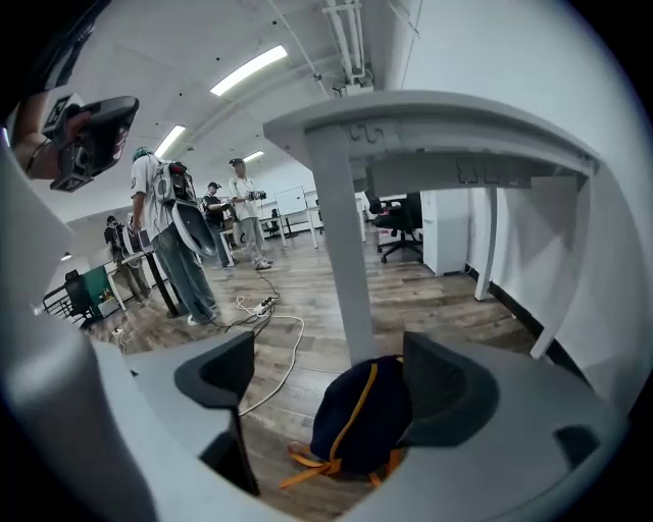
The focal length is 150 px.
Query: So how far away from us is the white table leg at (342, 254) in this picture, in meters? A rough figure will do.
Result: Roughly 0.22 meters from the viewpoint.
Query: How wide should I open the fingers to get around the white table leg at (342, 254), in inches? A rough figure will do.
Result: I'd say 2 inches.
